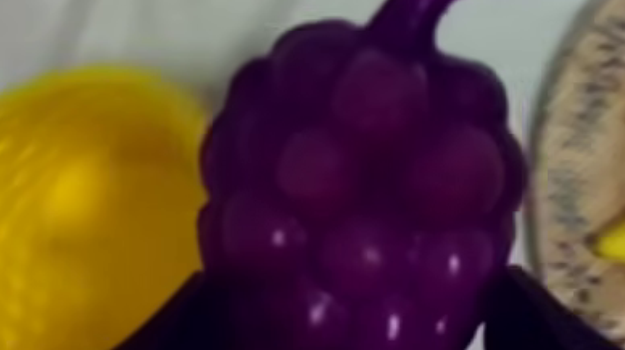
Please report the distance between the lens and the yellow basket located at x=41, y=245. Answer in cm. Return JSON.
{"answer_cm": 36.7}
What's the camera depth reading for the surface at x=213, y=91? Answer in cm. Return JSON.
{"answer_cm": 37.2}
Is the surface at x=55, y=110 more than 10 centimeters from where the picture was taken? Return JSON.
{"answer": true}
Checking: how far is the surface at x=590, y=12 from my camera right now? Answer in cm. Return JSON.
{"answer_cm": 32.8}
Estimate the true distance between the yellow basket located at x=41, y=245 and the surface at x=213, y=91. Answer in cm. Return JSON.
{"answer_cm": 14.8}
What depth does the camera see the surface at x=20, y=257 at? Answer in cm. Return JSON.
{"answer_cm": 34.9}
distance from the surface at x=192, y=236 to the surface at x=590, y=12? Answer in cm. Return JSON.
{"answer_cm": 26.7}
